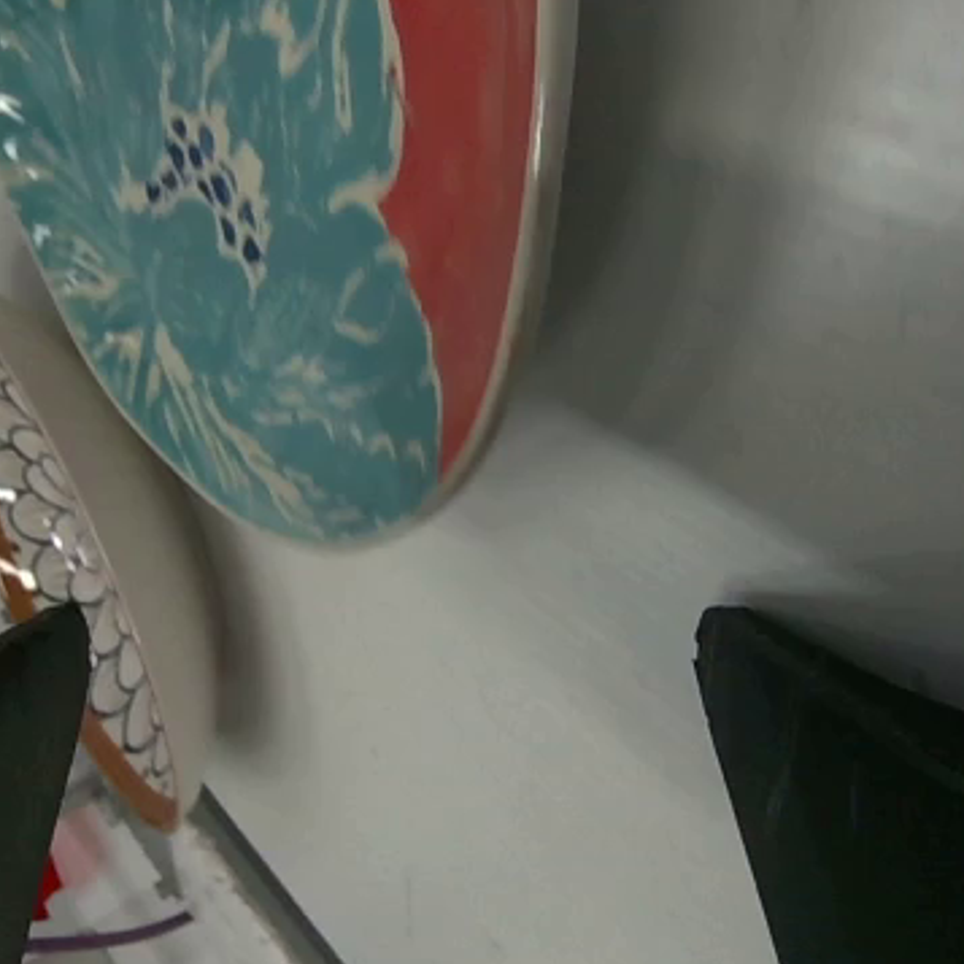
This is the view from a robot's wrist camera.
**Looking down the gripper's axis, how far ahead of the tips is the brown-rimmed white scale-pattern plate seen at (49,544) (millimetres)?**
180

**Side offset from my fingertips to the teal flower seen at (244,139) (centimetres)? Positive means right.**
-3

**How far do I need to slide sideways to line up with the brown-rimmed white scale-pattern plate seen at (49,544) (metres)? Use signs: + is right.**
-0.14

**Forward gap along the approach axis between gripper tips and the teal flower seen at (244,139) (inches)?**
3

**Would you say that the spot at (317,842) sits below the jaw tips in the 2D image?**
yes

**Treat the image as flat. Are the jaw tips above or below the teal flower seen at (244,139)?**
below

